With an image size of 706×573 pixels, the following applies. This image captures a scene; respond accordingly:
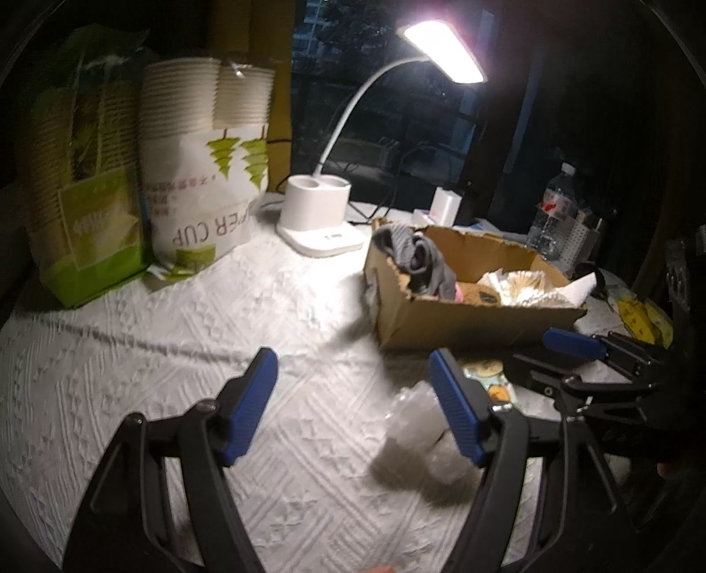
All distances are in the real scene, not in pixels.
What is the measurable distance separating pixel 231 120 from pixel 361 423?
0.923ft

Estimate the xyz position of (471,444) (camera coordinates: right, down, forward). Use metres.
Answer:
(0.038, 0.050, 0.067)

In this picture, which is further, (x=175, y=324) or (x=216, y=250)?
(x=216, y=250)

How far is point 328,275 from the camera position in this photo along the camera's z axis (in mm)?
290

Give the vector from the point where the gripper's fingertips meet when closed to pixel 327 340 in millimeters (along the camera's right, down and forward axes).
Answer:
(-19, 11, 87)

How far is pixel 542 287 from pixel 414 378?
7.95 inches

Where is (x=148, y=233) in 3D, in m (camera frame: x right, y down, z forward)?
(-0.206, -0.052, 0.213)

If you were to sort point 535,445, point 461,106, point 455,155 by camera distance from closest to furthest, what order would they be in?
1. point 535,445
2. point 461,106
3. point 455,155

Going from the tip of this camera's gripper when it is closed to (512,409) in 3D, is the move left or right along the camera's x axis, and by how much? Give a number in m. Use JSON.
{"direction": "right", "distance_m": 0.053}

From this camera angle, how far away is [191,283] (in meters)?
0.231

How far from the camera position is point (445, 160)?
0.534 meters

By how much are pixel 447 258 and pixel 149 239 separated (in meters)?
0.336

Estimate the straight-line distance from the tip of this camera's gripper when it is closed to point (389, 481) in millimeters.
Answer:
89

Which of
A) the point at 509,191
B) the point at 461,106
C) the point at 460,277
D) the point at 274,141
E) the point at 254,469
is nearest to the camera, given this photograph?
the point at 254,469

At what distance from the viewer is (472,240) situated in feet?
0.995

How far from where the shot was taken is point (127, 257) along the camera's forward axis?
19.6 cm

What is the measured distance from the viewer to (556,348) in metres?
0.172

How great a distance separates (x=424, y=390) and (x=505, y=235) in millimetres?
528

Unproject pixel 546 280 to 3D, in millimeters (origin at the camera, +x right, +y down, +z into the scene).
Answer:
(252, -5, 281)

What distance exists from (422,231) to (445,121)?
1.215 ft

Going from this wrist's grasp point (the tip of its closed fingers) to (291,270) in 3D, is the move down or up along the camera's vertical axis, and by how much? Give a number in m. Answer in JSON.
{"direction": "up", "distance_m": 0.049}

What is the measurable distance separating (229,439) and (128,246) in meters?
0.234

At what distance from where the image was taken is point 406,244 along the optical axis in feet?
0.707

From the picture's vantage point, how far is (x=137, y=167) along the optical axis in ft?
0.557

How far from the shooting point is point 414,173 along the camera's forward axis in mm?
545

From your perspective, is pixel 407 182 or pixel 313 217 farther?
pixel 407 182

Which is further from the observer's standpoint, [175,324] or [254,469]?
[175,324]
